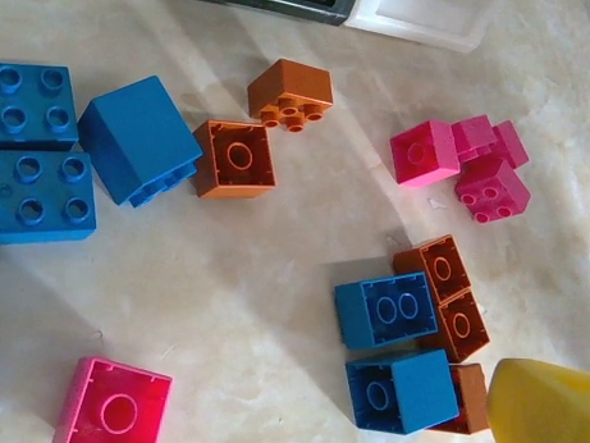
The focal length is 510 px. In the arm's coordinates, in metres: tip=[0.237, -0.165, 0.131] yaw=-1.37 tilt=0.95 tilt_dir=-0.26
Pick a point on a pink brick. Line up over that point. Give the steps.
Pink brick: pixel (115, 412)
Spot straight below the gripper: (84, 383)
Gap right in the image ~ 0.011 m
Gap up in the image ~ -0.009 m
Image right, in the arm's axes = (cos(yaw), sin(yaw)) = (cos(-1.37), sin(-1.37)) = (0.199, -0.980)
Image up, in the arm's axes = (-sin(yaw), cos(yaw)) = (0.980, 0.199)
Move = gap right * image right + gap up * image up = 0.011 * (0.199, -0.980) + (-0.009) * (0.980, 0.199) = (-0.007, -0.013) m
Goal = tip + move = (0.237, -0.165) + (-0.007, -0.013) = (0.230, -0.178) m
Distance to move = sqrt((-0.007)**2 + (-0.013)**2) = 0.015 m
Lined up before moving (within 0.02 m)? 0.015 < 0.02, so yes
